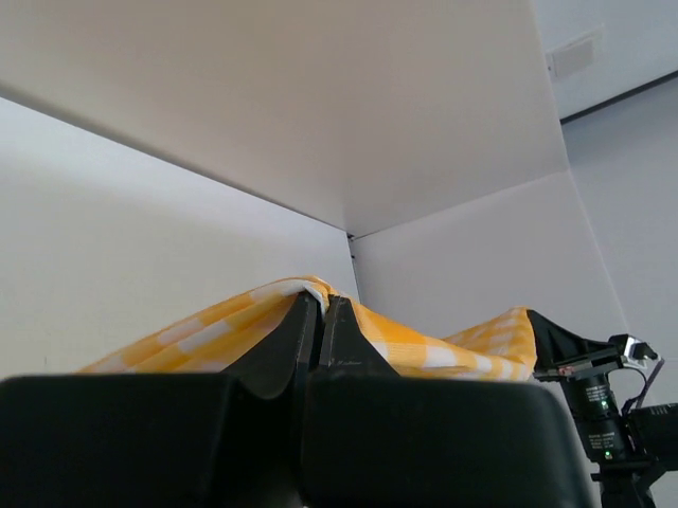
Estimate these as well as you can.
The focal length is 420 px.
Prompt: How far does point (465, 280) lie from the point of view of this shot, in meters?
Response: approximately 1.011 m

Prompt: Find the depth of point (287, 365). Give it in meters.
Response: approximately 0.084 m

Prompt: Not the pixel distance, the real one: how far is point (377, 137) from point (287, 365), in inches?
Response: approximately 25.8 in

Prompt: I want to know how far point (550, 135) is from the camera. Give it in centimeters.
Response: approximately 76.8 cm

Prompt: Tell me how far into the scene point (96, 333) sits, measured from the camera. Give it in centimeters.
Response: approximately 48.8 cm

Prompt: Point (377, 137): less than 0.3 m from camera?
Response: no

